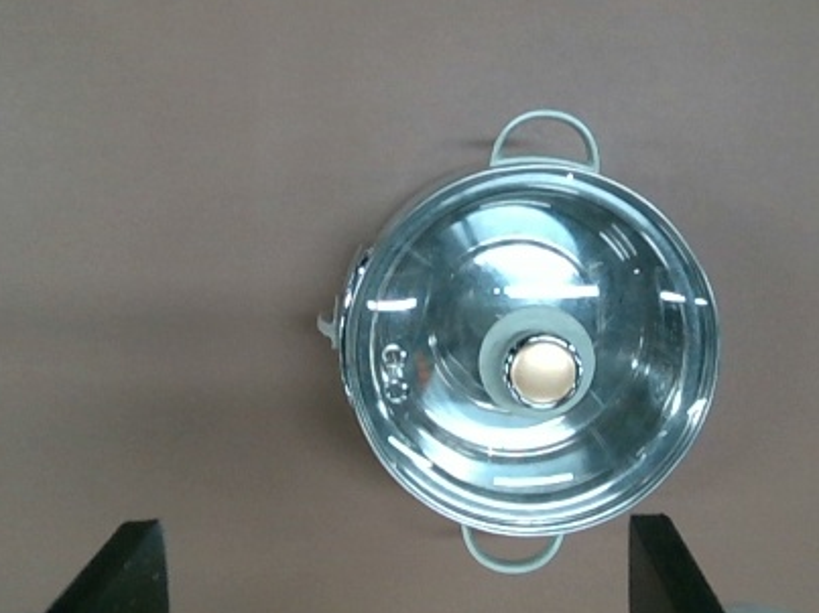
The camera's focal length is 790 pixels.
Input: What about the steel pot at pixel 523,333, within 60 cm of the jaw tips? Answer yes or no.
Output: yes
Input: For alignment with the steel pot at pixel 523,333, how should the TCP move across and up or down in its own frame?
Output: 5.6 cm right / 2.7 cm down
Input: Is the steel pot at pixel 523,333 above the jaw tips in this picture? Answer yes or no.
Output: yes
